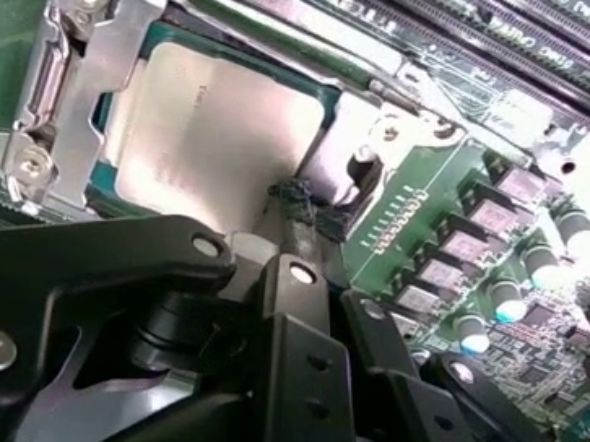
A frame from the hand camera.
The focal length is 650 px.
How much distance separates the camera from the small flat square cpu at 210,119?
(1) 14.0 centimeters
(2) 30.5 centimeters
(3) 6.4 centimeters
(1) 14.0 centimeters

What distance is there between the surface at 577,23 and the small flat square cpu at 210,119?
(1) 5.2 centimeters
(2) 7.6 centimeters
(2) 7.6 centimeters

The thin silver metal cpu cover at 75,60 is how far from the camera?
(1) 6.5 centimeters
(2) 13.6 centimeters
(2) 13.6 centimeters

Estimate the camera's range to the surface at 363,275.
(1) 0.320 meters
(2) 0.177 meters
(2) 0.177 meters

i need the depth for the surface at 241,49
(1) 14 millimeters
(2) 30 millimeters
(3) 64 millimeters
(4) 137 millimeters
(4) 137 millimeters

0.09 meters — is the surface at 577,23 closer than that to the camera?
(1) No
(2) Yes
(1) No

